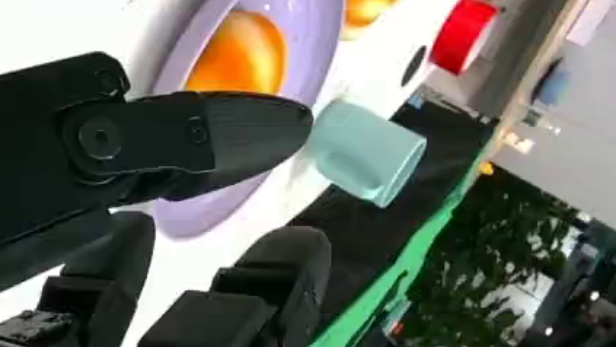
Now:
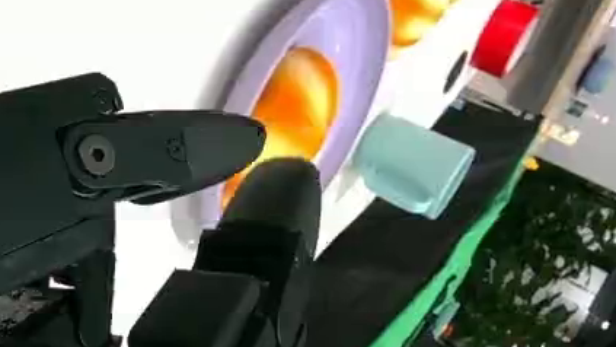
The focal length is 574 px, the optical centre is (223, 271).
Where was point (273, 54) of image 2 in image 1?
[215, 14]
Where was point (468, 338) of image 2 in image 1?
[418, 338]
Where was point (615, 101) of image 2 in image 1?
[568, 113]
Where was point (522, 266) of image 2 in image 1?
[474, 269]
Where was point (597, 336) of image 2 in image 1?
[541, 341]
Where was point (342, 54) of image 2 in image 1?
[292, 24]
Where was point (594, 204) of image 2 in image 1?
[545, 214]
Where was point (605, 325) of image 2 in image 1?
[548, 331]
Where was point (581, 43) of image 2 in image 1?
[539, 53]
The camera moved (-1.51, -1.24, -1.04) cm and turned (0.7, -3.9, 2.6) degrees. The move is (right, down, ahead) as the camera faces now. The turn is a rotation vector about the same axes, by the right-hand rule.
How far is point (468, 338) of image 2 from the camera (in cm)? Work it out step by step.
In image 1: (418, 338)
Lens distortion: small
Without the rotation = (418, 338) rotated by (-0.7, 3.9, -2.6) degrees = (466, 337)
Parallax in x = 466 - 468 = -2 px, too small to triangulate
Estimated depth ≈ 438.9 cm
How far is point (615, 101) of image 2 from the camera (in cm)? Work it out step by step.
In image 1: (568, 113)
Lens distortion: too large to triangulate
Estimated depth ≈ 211.9 cm
